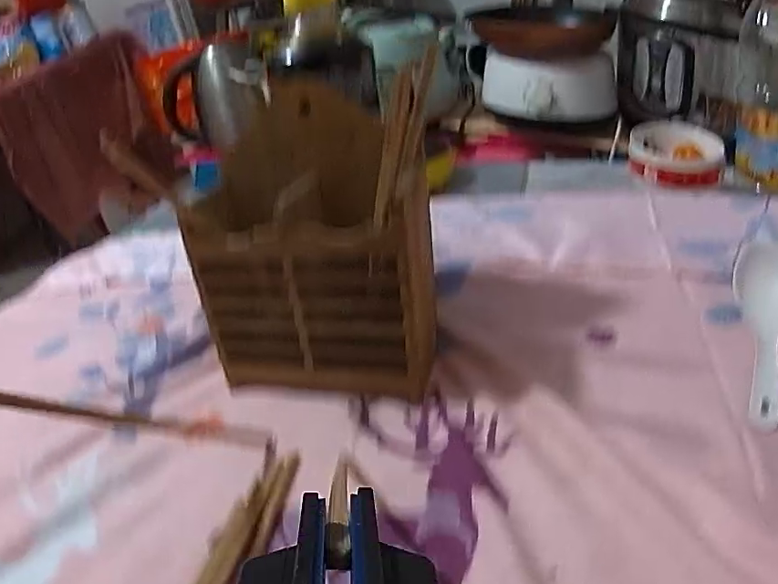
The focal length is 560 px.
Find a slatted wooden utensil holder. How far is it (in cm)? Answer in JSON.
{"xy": [316, 286], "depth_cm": 33.1}
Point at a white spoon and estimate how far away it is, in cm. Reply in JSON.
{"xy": [766, 270], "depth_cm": 35.1}
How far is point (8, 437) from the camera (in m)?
0.393
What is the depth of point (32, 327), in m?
0.560
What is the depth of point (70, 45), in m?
1.667
